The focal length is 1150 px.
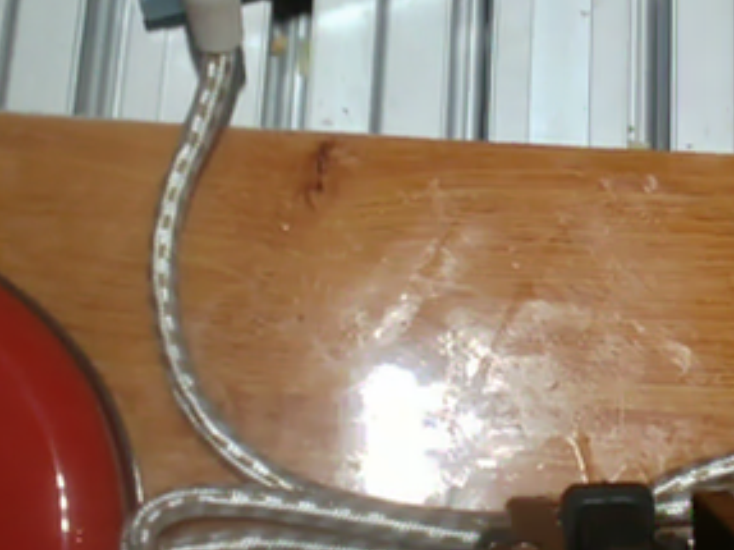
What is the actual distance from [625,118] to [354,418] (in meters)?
0.099

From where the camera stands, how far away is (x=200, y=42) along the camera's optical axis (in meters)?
0.258

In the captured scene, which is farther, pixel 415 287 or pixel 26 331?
pixel 415 287

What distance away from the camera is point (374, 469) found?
0.854 feet

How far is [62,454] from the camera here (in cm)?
23.8

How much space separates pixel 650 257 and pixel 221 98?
0.107m

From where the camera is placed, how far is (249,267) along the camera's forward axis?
0.271m

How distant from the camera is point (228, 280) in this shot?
10.63 inches

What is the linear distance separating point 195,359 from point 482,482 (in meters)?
0.071

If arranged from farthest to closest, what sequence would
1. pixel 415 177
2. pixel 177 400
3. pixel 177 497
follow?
1. pixel 415 177
2. pixel 177 400
3. pixel 177 497

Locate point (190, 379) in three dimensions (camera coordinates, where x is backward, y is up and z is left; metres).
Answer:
(-0.256, -0.023, 0.039)

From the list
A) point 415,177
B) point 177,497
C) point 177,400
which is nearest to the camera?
point 177,497

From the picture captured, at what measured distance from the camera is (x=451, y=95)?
28.5cm

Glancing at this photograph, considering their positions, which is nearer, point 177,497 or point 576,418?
point 177,497

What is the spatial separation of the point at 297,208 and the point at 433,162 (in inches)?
1.35

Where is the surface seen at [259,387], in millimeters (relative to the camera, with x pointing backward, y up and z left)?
(-264, -26, 24)

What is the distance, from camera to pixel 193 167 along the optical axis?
0.872 feet

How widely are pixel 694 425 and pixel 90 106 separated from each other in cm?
16.2

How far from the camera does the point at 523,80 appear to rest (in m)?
0.285

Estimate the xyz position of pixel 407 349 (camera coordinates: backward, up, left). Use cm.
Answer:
(-26.7, -1.7, -0.9)

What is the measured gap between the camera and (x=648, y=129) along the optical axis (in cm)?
28.3

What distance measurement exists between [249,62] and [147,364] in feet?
0.257

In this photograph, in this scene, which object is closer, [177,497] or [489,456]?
[177,497]
